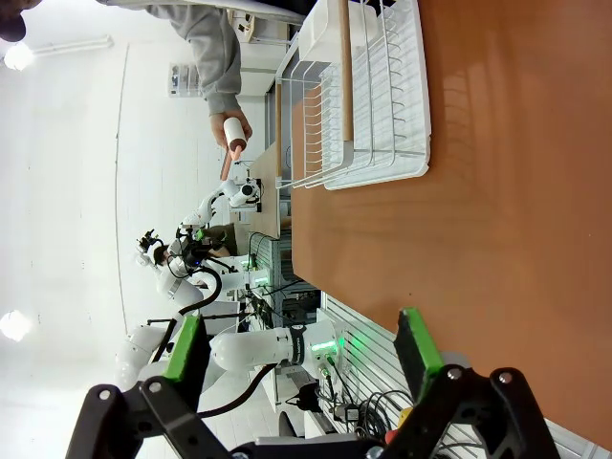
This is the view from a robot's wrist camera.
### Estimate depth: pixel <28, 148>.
110.6 in.

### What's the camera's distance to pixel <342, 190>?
33.4 in.

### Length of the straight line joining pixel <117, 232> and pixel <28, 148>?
57.9 in.

